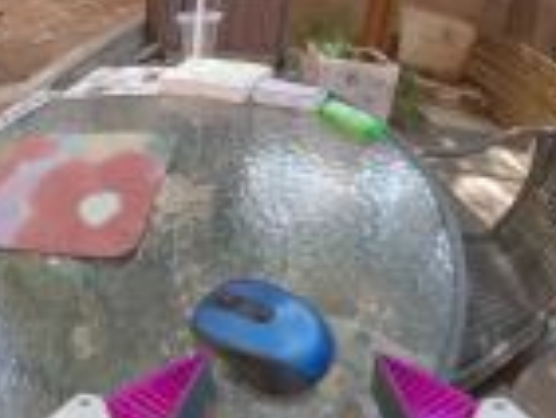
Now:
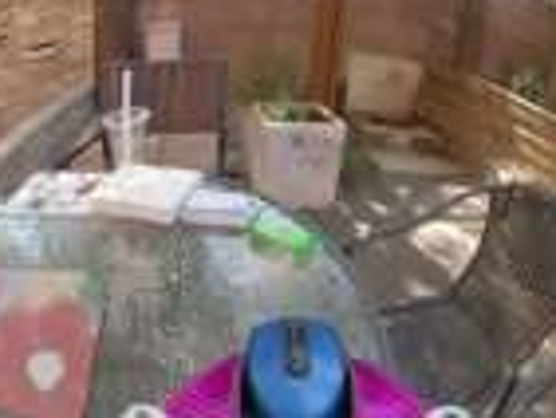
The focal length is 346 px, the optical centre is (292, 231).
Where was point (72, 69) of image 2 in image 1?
[123, 4]
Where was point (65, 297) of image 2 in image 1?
[129, 150]
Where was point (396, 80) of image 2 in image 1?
[448, 39]
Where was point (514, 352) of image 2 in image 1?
[549, 297]
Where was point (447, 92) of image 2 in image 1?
[498, 56]
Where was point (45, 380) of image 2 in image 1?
[97, 217]
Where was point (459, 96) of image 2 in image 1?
[509, 62]
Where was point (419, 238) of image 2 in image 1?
[462, 189]
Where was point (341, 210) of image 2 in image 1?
hidden
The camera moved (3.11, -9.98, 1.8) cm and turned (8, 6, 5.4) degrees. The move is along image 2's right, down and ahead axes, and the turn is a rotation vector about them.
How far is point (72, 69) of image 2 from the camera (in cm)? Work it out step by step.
Same point in image 1: (123, 4)
Lens distortion: too large to triangulate
Estimated depth ≈ 241.6 cm
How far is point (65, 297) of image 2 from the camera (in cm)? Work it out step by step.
Same point in image 1: (129, 150)
Lens distortion: too large to triangulate
Estimated depth ≈ 33.0 cm
